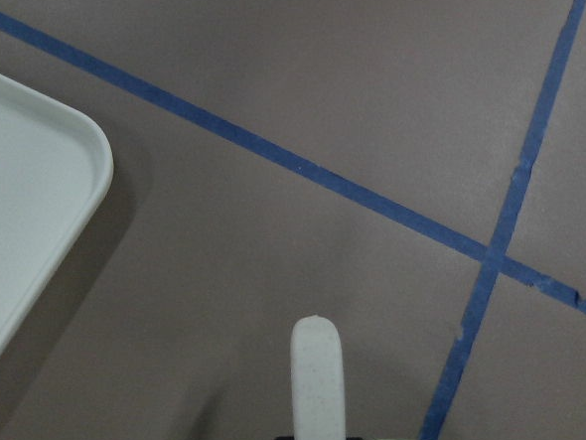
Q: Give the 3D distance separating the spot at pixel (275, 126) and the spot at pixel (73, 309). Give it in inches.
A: About 5.4 inches
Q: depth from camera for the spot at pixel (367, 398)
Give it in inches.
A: About 8.7 inches
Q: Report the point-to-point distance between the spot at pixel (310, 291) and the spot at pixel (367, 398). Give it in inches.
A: About 2.2 inches
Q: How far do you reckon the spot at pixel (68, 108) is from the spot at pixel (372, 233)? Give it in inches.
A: About 6.7 inches
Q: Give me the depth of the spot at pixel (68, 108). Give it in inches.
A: About 9.2 inches
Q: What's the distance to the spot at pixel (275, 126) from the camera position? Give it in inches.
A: About 10.0 inches
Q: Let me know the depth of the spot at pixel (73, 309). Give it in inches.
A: About 8.6 inches
